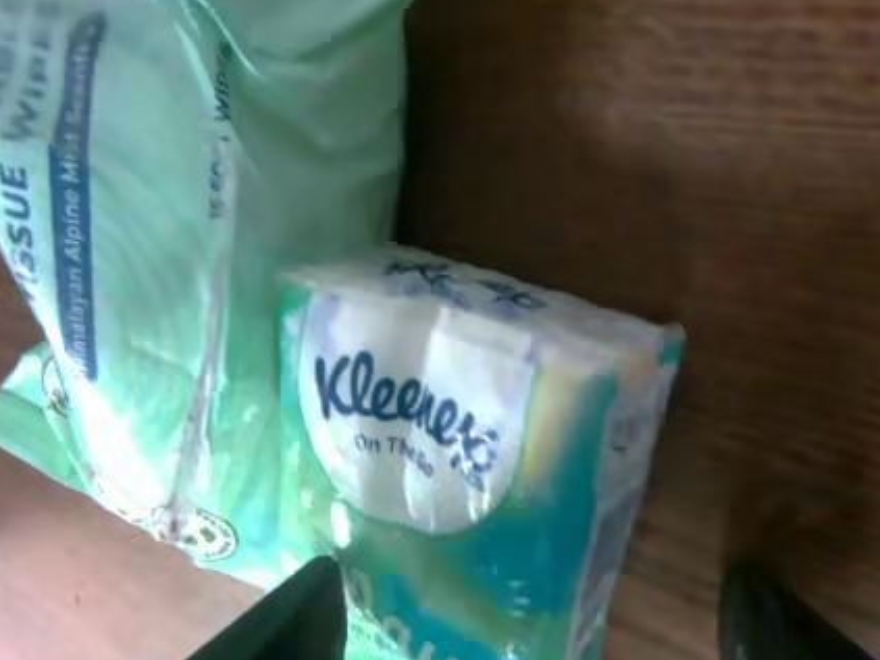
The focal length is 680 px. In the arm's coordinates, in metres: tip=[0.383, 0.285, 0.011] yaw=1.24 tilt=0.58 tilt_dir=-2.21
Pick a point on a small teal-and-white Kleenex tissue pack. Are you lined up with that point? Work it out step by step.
Small teal-and-white Kleenex tissue pack: at (469, 498)
Spot straight below the gripper: (523, 595)
Error right in the image ≈ 0.000 m
Error up in the image ≈ 0.020 m
Image right, in the arm's axes = (cos(yaw), sin(yaw)) = (cos(1.24), sin(1.24)) = (0.325, 0.946)
Image up, in the arm's axes = (-sin(yaw), cos(yaw)) = (-0.946, 0.325)
Move = error right · image right + error up · image up = 0.000 · (0.325, 0.946) + 0.020 · (-0.946, 0.325) = (-0.019, 0.007) m
Goal = tip + move = (0.383, 0.285) + (-0.019, 0.007) = (0.364, 0.292) m
Length of the move = √((-0.019)² + 0.007²) = 0.02025 m
Lined up (within 0.02 m)? 0.02025 ≥ 0.02, so no
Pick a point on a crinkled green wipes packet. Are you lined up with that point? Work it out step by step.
Crinkled green wipes packet: at (179, 227)
Spot straight below the gripper: (523, 595)
Error right in the image ≈ -0.042 m
Error up in the image ≈ 0.050 m
Image right, in the arm's axes = (cos(yaw), sin(yaw)) = (cos(1.24), sin(1.24)) = (0.325, 0.946)
Image up, in the arm's axes = (-sin(yaw), cos(yaw)) = (-0.946, 0.325)
Move = error right · image right + error up · image up = -0.042 · (0.325, 0.946) + 0.050 · (-0.946, 0.325) = (-0.061, -0.023) m
Goal = tip + move = (0.383, 0.285) + (-0.061, -0.023) = (0.322, 0.262) m
Length of the move = √((-0.061)² + (-0.023)²) = 0.065 m
Lined up (within 0.02 m)? 0.065 ≥ 0.02, so no
